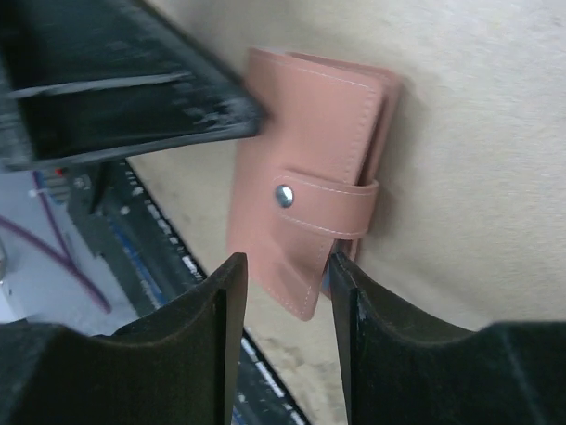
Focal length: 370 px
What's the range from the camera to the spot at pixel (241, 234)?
Depth: 184 mm.
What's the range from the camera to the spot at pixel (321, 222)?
Depth: 143 mm.
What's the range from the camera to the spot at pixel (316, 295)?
Depth: 158 mm.
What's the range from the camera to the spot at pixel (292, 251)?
Depth: 159 mm.
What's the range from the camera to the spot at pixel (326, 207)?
Depth: 140 mm.
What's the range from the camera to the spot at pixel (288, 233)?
Depth: 159 mm.
